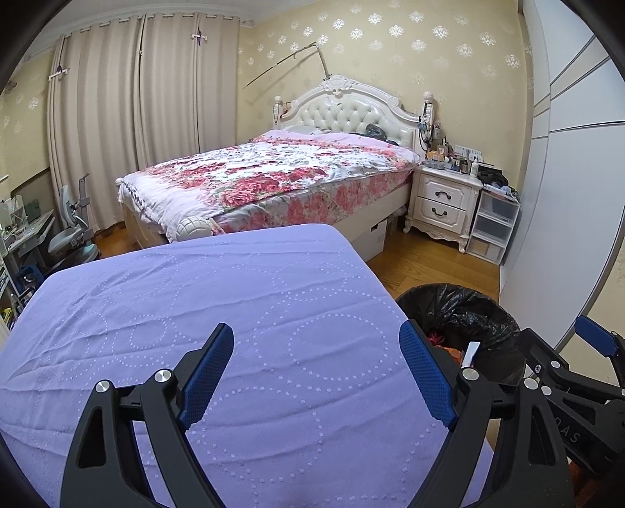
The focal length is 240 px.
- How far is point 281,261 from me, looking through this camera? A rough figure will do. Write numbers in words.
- Thirty-seven centimetres.
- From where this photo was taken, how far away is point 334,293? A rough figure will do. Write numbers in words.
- Thirty-one centimetres.
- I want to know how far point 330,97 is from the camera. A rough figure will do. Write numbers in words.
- Two hundred six centimetres.
